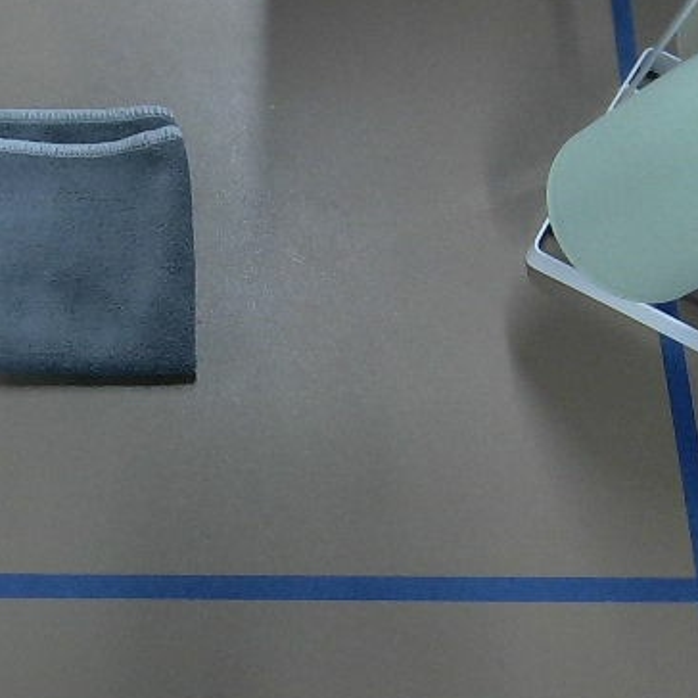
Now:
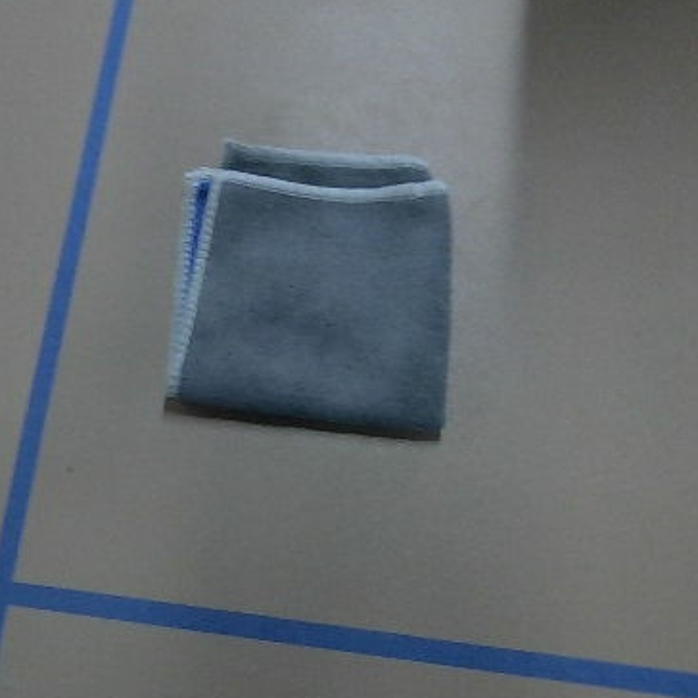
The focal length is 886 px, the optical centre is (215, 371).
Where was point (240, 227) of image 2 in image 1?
out of view
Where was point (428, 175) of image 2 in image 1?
[168, 122]
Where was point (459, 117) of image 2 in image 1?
[202, 64]
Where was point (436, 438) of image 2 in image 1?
[190, 380]
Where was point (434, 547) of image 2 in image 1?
[192, 487]
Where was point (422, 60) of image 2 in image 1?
[165, 11]
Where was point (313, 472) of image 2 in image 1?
[71, 428]
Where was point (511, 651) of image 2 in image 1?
[270, 579]
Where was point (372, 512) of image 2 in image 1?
[131, 460]
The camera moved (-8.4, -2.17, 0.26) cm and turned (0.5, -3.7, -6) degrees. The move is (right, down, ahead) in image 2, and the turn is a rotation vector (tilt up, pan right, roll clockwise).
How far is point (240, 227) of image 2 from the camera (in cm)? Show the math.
In image 1: out of view, so can't triangulate
Estimated depth: about 42.3 cm
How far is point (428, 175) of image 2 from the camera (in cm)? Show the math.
In image 1: (168, 122)
Lens distortion: small
Without the rotation = (168, 122) rotated by (-0.5, 3.7, 6) degrees = (251, 130)
Shift in x = 251 - 428 = -177 px
Pixels from centre = 251 - 215 = 36 px
Depth = (focal length * move right - pixels from centre * move ahead) / shift = (886 * (-8.4) - 36 * 0.26) / (-177) = (-7442.4 - 9.36) / (-177) = -7451.76 / (-177) = 42.1 cm
